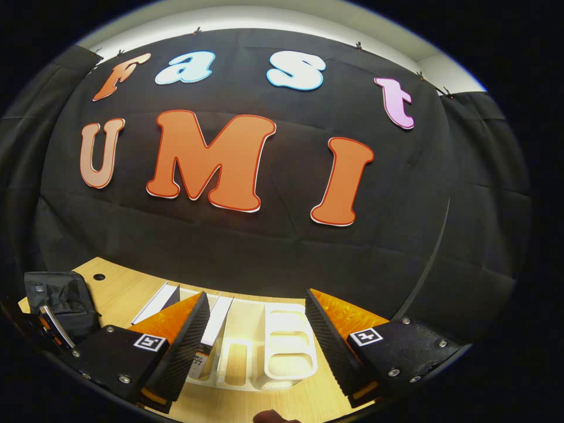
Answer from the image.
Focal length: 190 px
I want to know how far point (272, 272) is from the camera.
611 millimetres, roughly.
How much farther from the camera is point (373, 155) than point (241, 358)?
Estimated 216 millimetres.
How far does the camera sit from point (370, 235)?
Close to 607 millimetres.
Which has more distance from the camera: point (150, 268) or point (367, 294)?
Point (367, 294) is further.
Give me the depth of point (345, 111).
Depth: 502 millimetres.
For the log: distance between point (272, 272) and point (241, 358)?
They're about 342 millimetres apart.
